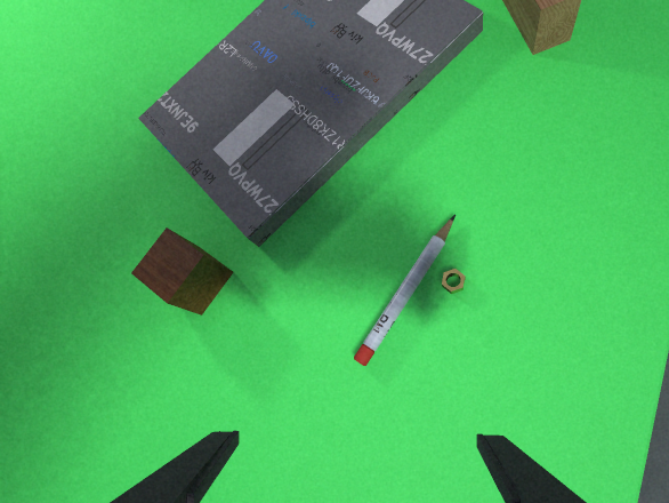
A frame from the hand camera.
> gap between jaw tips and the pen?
12.4 centimeters
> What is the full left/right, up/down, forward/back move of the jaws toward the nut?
right by 5.1 centimeters, up by 4.8 centimeters, forward by 11.9 centimeters
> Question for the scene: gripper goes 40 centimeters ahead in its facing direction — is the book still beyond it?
no
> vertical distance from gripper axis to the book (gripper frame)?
up by 17.4 centimeters
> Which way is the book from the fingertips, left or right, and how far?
left by 4.7 centimeters
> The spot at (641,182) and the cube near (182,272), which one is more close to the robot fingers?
the cube near (182,272)
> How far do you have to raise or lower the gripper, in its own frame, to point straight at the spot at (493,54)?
up by 20.2 centimeters
